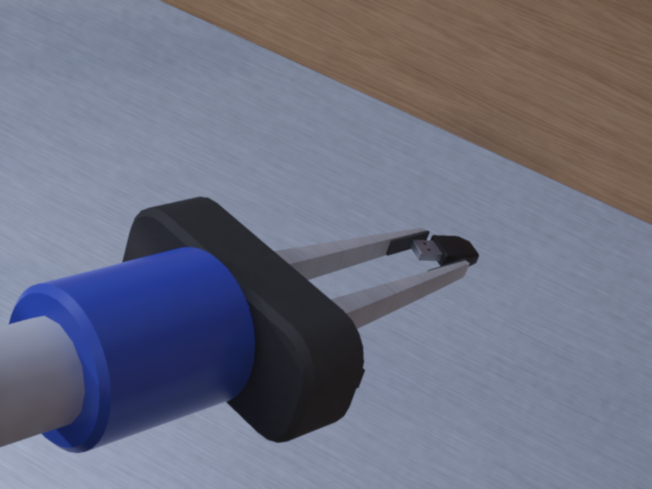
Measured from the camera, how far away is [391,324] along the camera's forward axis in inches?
36.73

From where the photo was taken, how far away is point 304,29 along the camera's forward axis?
1.856 meters

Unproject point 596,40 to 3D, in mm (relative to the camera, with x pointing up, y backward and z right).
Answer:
(272, -1848, 361)

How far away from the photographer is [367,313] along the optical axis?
0.623 metres

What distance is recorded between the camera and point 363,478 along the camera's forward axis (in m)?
0.876

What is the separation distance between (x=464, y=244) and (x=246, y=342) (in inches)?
6.96

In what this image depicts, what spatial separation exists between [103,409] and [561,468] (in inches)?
17.40

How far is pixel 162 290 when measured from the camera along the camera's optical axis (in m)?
0.538

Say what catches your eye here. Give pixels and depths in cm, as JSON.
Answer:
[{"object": "USB stick", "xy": [445, 249], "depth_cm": 68.4}]

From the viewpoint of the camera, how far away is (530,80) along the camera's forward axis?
5.948 feet

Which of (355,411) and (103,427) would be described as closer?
(103,427)

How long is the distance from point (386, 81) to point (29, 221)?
0.906 m

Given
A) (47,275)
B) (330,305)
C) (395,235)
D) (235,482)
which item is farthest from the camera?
(47,275)

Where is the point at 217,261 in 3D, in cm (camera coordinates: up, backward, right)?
(-0.7, -56.4, -4.4)

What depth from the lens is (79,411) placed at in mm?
521

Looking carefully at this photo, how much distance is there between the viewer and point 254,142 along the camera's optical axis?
3.317 ft

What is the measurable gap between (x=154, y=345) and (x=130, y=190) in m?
0.477

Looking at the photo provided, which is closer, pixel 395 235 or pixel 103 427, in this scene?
pixel 103 427
